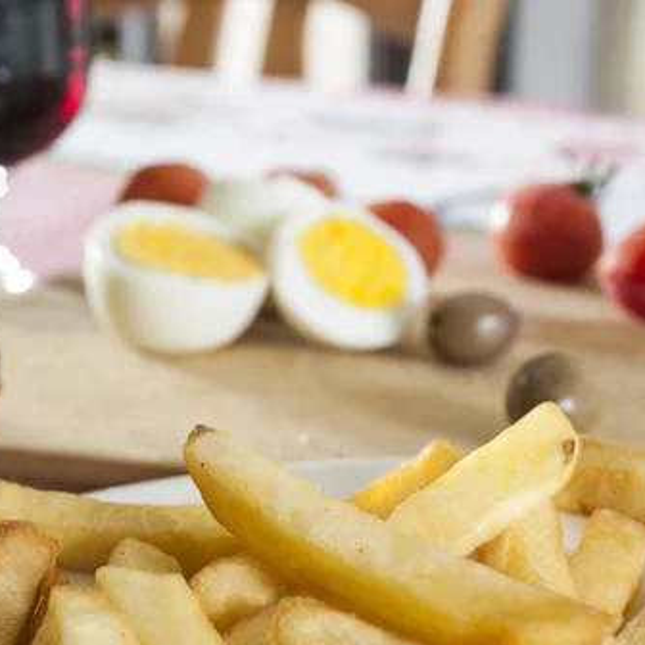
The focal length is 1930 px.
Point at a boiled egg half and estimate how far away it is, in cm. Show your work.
Location: (171, 279)
Opposite edges: (87, 248), (260, 308)
Span in pixels = sqrt((260 - 87)^2 + (308 - 248)^2) = 183 px
Physical span: about 5.0 cm
Distance from the camera = focal length * physical span / span in pixels = 1930 * 5.0 / 183 = 52.7 cm
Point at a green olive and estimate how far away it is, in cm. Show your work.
Location: (553, 390)
Opposite edges: (511, 381), (597, 398)
Span in pixels = sqrt((597 - 511)^2 + (398 - 381)^2) = 88 px
Physical span: about 2.2 cm
Distance from the camera = focal length * physical span / span in pixels = 1930 * 2.2 / 88 = 48.2 cm
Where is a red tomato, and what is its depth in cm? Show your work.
Location: (548, 233)
Opposite edges: (490, 215), (599, 246)
Span in pixels = sqrt((599 - 490)^2 + (246 - 215)^2) = 113 px
Physical span: about 3.6 cm
Distance from the camera = focal length * physical span / span in pixels = 1930 * 3.6 / 113 = 61.5 cm
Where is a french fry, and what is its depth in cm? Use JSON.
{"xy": [388, 565], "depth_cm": 34.4}
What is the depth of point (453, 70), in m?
0.894
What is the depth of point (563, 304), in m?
0.594
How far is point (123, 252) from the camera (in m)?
0.536
